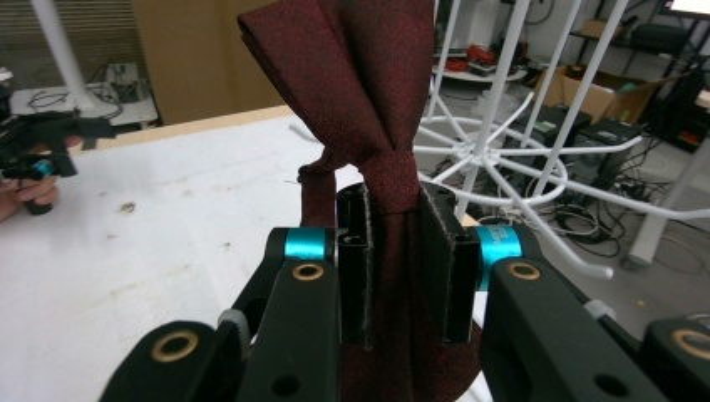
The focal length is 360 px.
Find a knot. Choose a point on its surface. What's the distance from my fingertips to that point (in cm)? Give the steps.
Where the fingertips would meet: at (383, 228), depth ≈ 11.2 cm
Knot: at (387, 171), depth ≈ 9.9 cm
Ahead = object depth − fingertip depth = 9.9 − 11.2 = -1.3 cm
Right of the fingertips ≈ 0.0 cm
Down from the fingertips ≈ -1.6 cm
Straight-line distance = √(ahead² + right² + down²) = √((-1.3)² + 0.0² + (-1.6)²) = 2.1 cm
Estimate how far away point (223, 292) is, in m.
0.37
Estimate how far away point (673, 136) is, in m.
2.04
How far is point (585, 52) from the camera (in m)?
2.41
